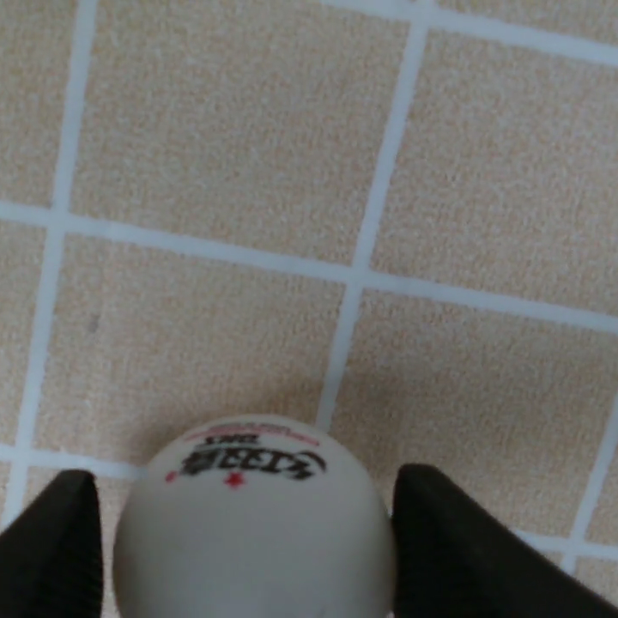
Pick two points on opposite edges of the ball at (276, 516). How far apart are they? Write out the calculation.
Physical size ~ 3.5 cm
Edges: (121, 516), (388, 516)
Size in pixels = 388 - 121 = 267 px
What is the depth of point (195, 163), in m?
0.12
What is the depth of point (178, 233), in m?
0.12
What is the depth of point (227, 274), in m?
0.12
